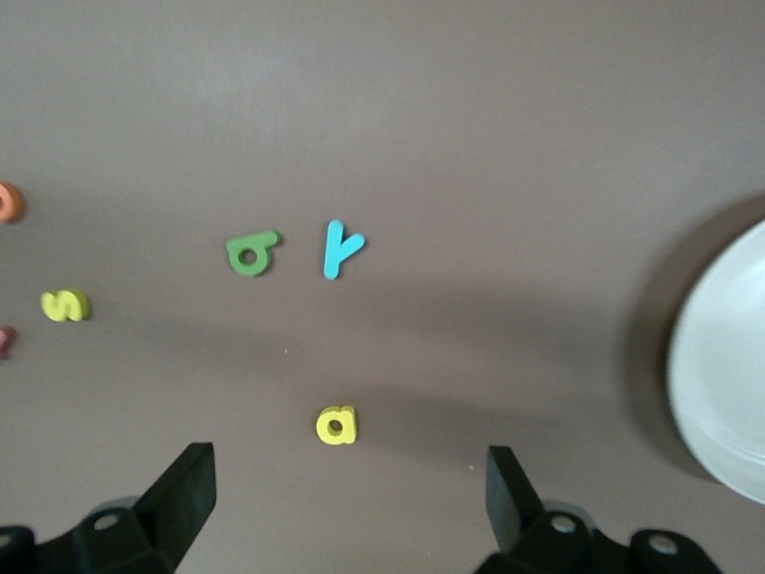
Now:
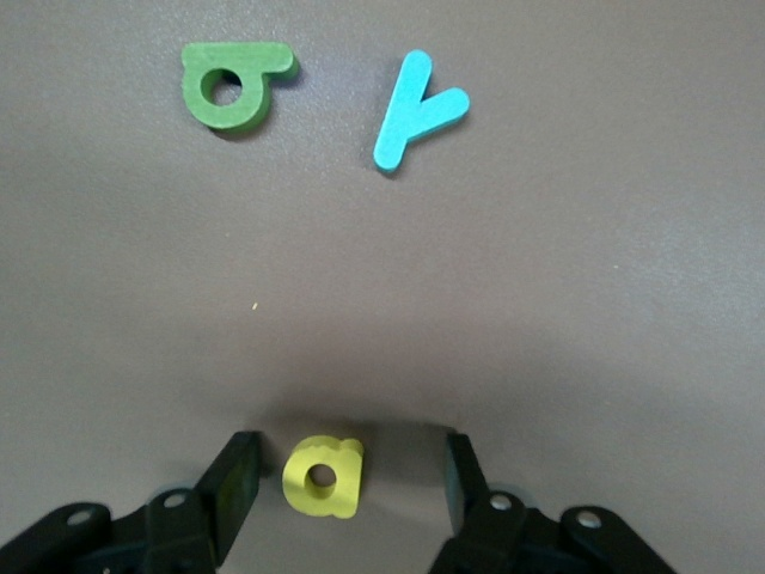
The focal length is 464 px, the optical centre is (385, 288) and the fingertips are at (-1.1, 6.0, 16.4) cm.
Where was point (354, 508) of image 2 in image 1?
[354, 438]
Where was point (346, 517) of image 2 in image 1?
[350, 443]
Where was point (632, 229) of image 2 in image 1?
[457, 269]
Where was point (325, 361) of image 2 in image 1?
[325, 370]
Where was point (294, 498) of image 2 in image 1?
[324, 437]
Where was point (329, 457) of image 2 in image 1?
[336, 416]
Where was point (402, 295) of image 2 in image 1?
[353, 333]
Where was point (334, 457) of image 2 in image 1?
[339, 415]
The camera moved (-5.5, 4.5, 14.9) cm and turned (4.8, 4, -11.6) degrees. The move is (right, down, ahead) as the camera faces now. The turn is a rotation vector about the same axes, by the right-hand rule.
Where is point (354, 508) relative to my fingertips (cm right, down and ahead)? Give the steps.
Same point in image 1: (354, 438)
Lens distortion: small
Without the rotation = (354, 438) rotated by (-4.8, -4, 11.6) degrees = (285, 471)
Disparity in x = 285 - 354 = -69 px
Pixels from centre = 285 - 385 = -100 px
Depth = (focal length × move right - pixels from centre × move ahead) / disparity = (464 × (-5.5) - (-100) × 14.9) / (-69) = (-2552 - (-1490)) / (-69) = -1062 / (-69) = 15.4 cm
Right of the camera = (x - centre x) × depth / focal length = (354 - 385) × 15.4 / 464 = -1.0 cm
Down from the camera = (y - centre y) × depth / focal length = (508 - 288) × 15.4 / 464 = 7.3 cm
Offset = (right, down, depth) - fingertips = (-1.0, 7.3, 15.4) - (-1.1, 6.0, 16.4) = (0.1, 1.3, -1.0) cm
Would closing now pinch that exact spot? maybe
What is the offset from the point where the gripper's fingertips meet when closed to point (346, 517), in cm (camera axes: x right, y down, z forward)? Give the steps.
Same point in image 1: (350, 443)
Lens distortion: small
Without the rotation = (350, 443) rotated by (-4.8, -4, 11.6) degrees = (280, 475)
Disparity in x = 280 - 346 = -66 px
Pixels from centre = 280 - 385 = -105 px
Depth = (focal length × move right - pixels from centre × move ahead) / disparity = (464 × (-5.5) - (-105) × 14.9) / (-66) = (-2552 - (-1564.5)) / (-66) = -987.5 / (-66) = 15.0 cm
Right of the camera = (x - centre x) × depth / focal length = (346 - 385) × 15.0 / 464 = -1.3 cm
Down from the camera = (y - centre y) × depth / focal length = (517 - 288) × 15.0 / 464 = 7.4 cm
Offset = (right, down, depth) - fingertips = (-1.3, 7.4, 15.0) - (-1.1, 6.0, 16.4) = (-0.2, 1.4, -1.4) cm
Would closing now pinch that exact spot? maybe
